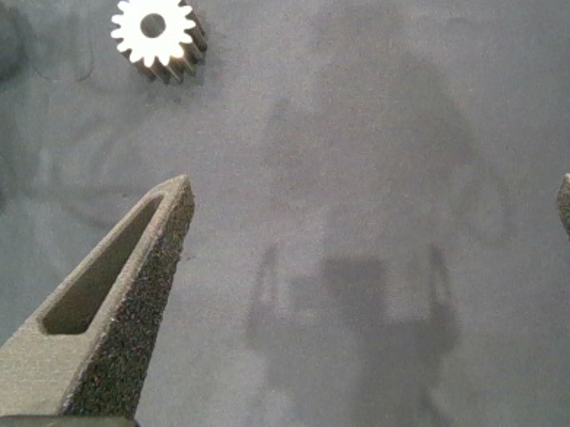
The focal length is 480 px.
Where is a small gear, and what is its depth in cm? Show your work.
Position in the image: (158, 35)
Edges: (133, 63), (185, 4)
Size in the image = √((185 - 133)² + (63 - 4)²) = 79 px
Actual size ≈ 4.7 cm
Depth = focal length · actual size / size in the image = 480 · 4.7 / 79 = 28.6 cm
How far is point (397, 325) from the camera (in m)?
0.300
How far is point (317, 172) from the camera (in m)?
0.306
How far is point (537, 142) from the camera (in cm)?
30.9
